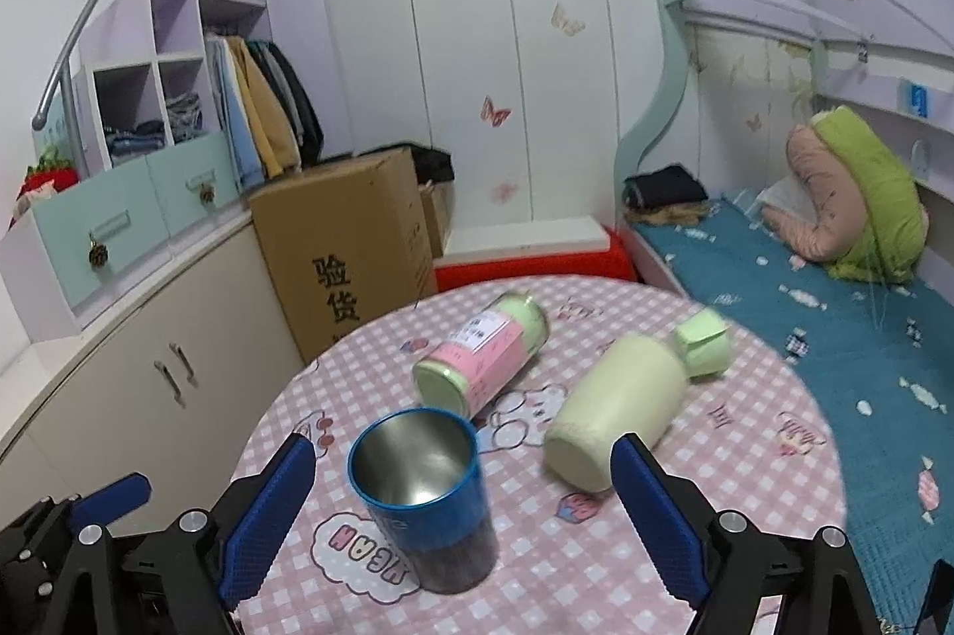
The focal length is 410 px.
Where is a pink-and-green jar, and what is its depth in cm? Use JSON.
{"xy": [482, 360], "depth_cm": 33.8}
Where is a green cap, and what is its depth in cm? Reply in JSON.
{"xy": [705, 346], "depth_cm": 31.9}
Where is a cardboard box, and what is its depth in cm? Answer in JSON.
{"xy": [349, 256], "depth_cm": 110.6}
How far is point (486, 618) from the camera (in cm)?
20.4
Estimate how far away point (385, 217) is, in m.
1.038
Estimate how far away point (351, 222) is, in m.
1.047
